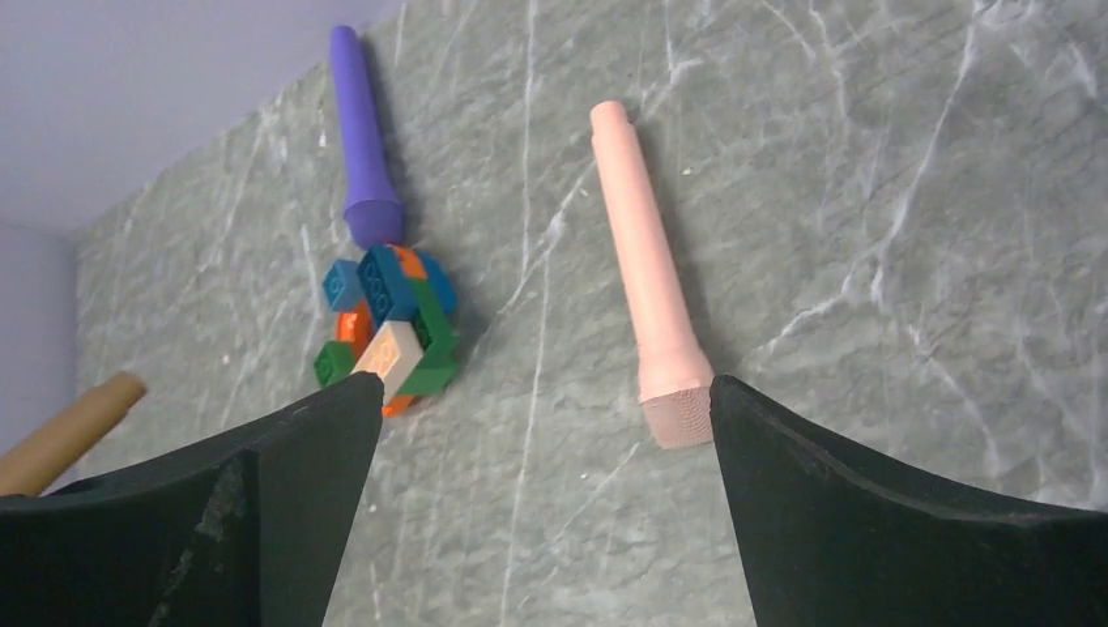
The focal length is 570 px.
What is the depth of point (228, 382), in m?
0.593
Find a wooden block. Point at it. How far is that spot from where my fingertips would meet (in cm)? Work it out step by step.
Where the fingertips would meet: at (542, 382), depth ~ 14.9 cm
Wooden block: at (390, 358), depth ~ 39.7 cm
Ahead = object depth - fingertip depth = 39.7 - 14.9 = 24.8 cm
Right of the fingertips ~ -11.6 cm
Down from the fingertips ~ 1.5 cm
Straight-line distance = sqrt(ahead**2 + right**2 + down**2) = sqrt(24.8**2 + (-11.6)**2 + 1.5**2) = 27.4 cm
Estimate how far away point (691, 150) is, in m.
0.384
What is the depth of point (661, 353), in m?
0.333
